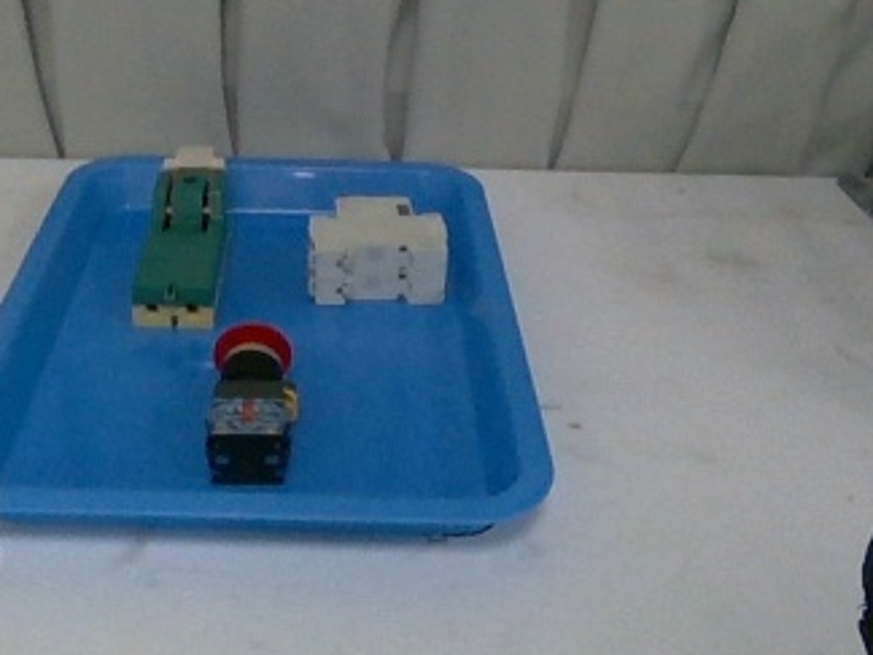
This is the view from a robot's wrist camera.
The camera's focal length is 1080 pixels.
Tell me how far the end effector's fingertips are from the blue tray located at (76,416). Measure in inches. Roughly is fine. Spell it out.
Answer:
eighteen inches
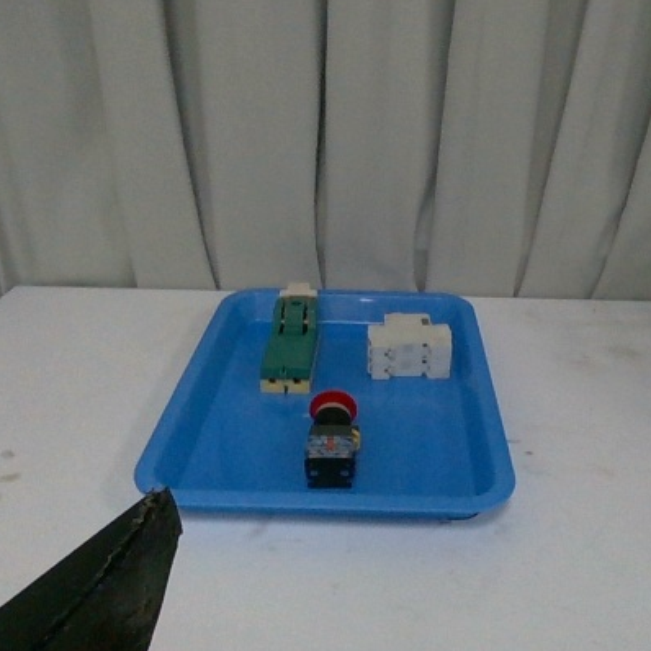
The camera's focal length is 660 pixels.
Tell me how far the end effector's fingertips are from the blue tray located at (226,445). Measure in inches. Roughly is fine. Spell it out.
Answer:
eighteen inches
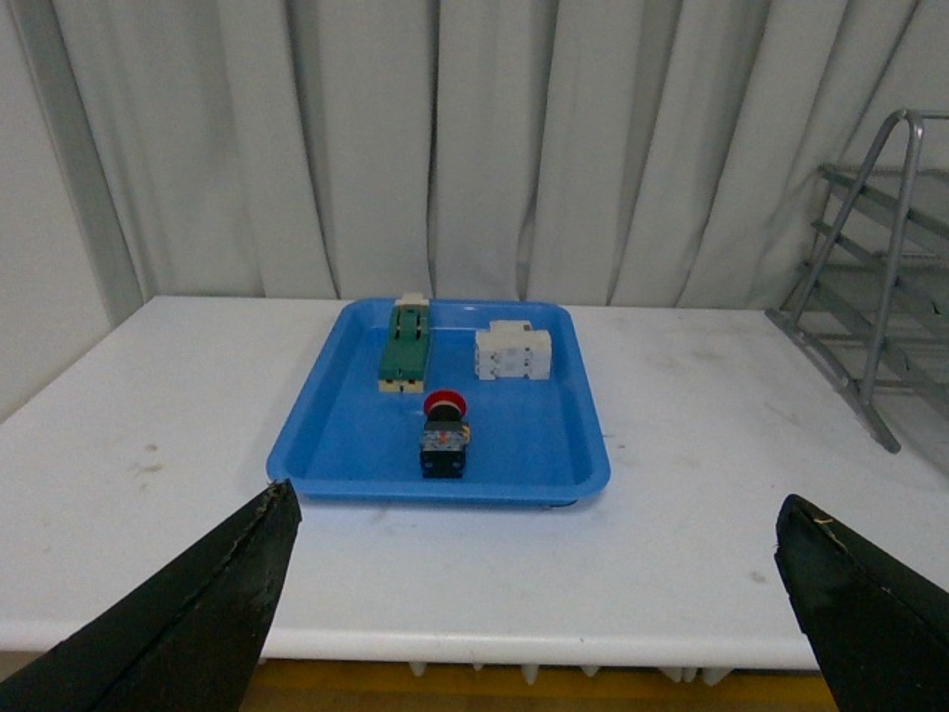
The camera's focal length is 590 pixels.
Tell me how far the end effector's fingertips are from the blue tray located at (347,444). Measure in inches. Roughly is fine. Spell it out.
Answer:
seventeen inches
